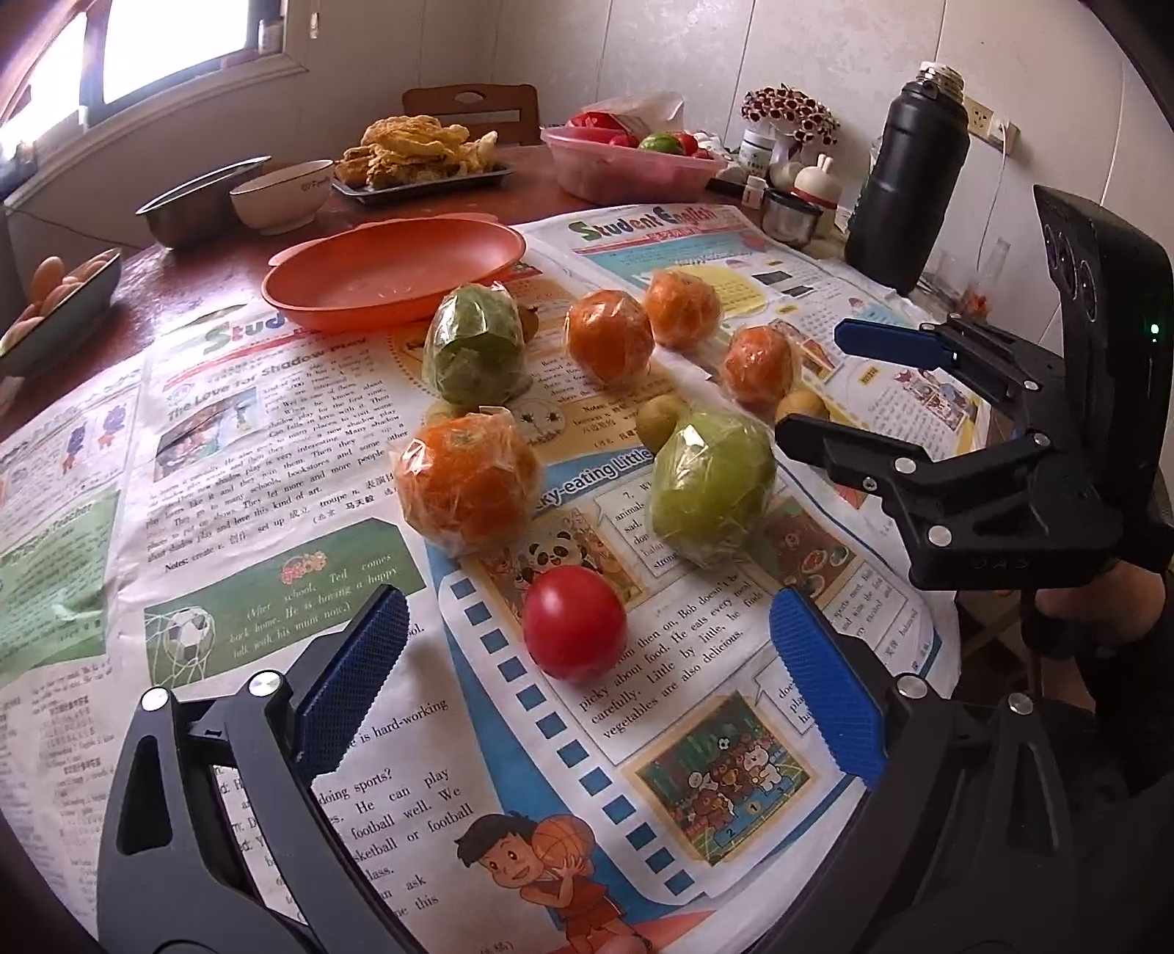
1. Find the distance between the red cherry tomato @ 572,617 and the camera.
From the lens, the red cherry tomato @ 572,617 is about 0.101 meters away.
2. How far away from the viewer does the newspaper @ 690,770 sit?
Relative to the camera, the newspaper @ 690,770 sits at a depth of 0.096 meters.
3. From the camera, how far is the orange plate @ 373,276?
From the viewpoint of this photo, the orange plate @ 373,276 is 0.249 meters away.
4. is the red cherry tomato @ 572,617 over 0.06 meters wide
nope
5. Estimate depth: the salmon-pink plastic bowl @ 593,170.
In camera coordinates, the salmon-pink plastic bowl @ 593,170 has a depth of 0.375 meters.
